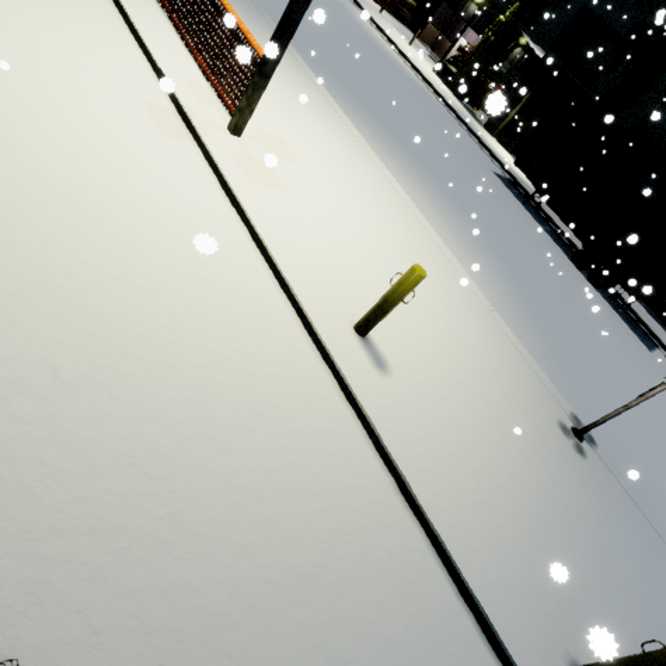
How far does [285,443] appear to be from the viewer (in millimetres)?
4142

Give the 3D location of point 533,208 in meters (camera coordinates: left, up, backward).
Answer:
(-10.17, 6.27, -22.42)

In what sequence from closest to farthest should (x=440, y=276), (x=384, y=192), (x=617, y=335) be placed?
1. (x=440, y=276)
2. (x=384, y=192)
3. (x=617, y=335)

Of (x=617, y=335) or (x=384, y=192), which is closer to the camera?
(x=384, y=192)

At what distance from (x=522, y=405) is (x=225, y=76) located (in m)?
7.30

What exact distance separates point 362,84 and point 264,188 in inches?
472

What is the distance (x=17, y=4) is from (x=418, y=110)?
55.6 ft

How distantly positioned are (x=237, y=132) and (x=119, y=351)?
4683 millimetres

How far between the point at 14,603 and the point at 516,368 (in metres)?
7.59

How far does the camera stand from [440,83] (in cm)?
2965

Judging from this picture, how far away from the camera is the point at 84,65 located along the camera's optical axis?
6.20 meters

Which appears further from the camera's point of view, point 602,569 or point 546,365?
point 546,365

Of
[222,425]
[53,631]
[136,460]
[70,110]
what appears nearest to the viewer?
[53,631]

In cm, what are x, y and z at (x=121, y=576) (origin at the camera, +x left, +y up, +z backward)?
(130, -151, -279)

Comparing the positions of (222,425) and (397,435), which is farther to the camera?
(397,435)

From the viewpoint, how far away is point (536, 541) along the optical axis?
516 cm

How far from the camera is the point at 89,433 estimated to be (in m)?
3.22

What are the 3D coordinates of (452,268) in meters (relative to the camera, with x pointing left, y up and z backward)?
(-2.49, 1.33, -9.26)

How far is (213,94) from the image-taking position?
7.65 m

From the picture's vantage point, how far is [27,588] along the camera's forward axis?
2.51 m

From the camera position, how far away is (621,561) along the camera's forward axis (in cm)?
601

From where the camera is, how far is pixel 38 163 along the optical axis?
15.0 feet

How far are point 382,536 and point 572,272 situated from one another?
17697 millimetres
